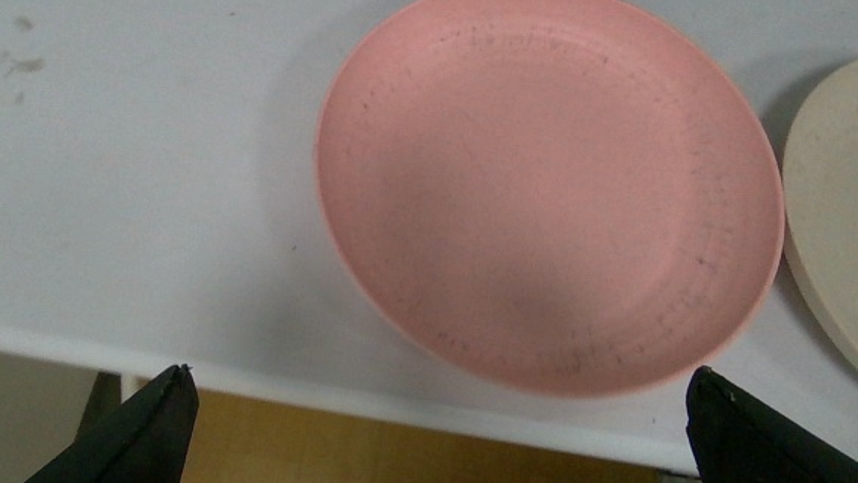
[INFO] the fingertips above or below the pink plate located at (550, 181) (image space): Below.
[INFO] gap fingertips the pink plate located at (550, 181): 23.0 centimeters.
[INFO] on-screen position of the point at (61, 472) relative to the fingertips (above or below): Below.
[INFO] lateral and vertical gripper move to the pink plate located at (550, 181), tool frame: Right by 8.2 centimeters, then down by 5.8 centimeters.
